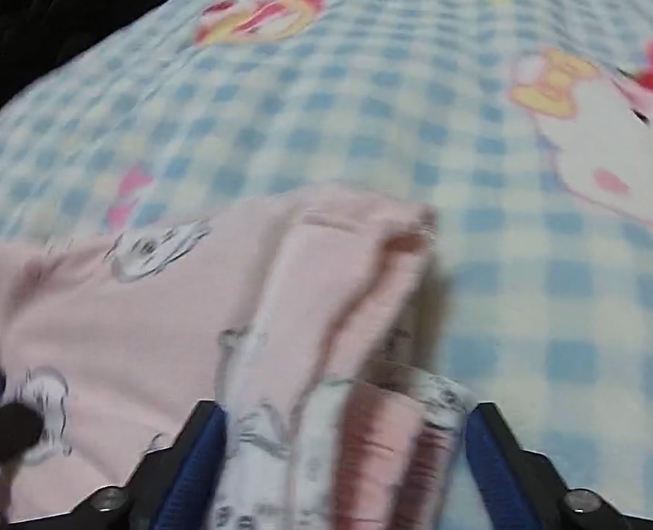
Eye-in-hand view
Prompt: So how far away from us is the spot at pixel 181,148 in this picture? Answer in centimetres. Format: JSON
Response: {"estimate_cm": 21.6}

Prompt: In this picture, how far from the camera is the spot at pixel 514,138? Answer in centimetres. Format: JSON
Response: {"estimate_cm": 19.1}

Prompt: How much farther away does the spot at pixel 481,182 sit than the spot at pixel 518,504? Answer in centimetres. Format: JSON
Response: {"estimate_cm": 9.7}

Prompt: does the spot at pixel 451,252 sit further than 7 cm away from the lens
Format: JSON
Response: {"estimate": true}

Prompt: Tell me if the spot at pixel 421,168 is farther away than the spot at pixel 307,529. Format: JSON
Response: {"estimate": true}

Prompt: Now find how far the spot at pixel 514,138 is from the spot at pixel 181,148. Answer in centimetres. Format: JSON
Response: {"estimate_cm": 15.9}

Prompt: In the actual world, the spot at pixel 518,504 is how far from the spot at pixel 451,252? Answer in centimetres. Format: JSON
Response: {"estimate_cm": 9.2}

